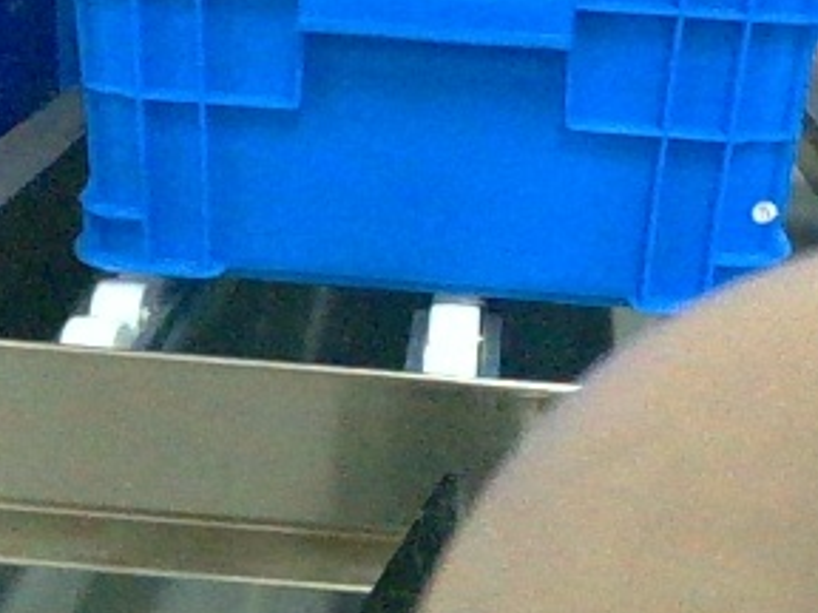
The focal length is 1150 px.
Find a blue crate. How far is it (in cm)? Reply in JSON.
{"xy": [416, 63], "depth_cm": 46.5}
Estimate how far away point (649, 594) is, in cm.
6.7
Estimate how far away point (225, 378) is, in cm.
41.3
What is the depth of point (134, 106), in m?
0.480
